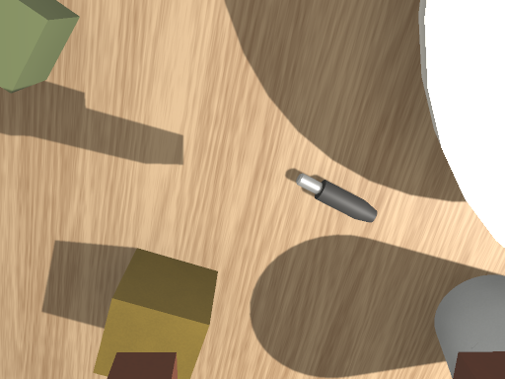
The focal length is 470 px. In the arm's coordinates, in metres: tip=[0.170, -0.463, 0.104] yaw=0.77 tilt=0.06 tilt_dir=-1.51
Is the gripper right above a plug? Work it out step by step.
Plug: pixel (338, 198)
Going straight down, the gripper lands at: (289, 189)
Error right in the picture ≈ 0.021 m
Error up in the picture ≈ 0.000 m
Picture right, in the arm's axes = (cos(yaw), sin(yaw)) = (cos(0.77), sin(0.77)) = (0.718, 0.696)
Picture up, in the arm's axes = (-sin(yaw), cos(yaw)) = (-0.696, 0.718)
Move = error right · picture right + error up · picture up = 0.021 · (0.718, 0.696) + 0.000 · (-0.696, 0.718) = (0.015, 0.015) m
Goal = tip + move = (0.170, -0.463) + (0.015, 0.015) = (0.185, -0.448) m
Distance to move = √(0.015² + 0.015²) = 0.021 m
Lined up (within 0.02 m)? 0.021 ≥ 0.02, so no
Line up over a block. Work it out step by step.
Block: pixel (159, 311)
Going straight down, the gripper lands at: (289, 189)
Error right in the picture ≈ -0.052 m
Error up in the picture ≈ -0.038 m
Picture right, in the arm's axes = (cos(yaw), sin(yaw)) = (cos(0.77), sin(0.77)) = (0.718, 0.696)
Picture up, in the arm's axes = (-sin(yaw), cos(yaw)) = (-0.696, 0.718)
Move = error right · picture right + error up · picture up = -0.052 · (0.718, 0.696) + (-0.038) · (-0.696, 0.718) = (-0.011, -0.063) m
Goal = tip + move = (0.170, -0.463) + (-0.011, -0.063) = (0.159, -0.526) m
Distance to move = √((-0.011)² + (-0.063)²) = 0.064 m
Already lined up (within 0.02 m)? 0.064 ≥ 0.02, so no
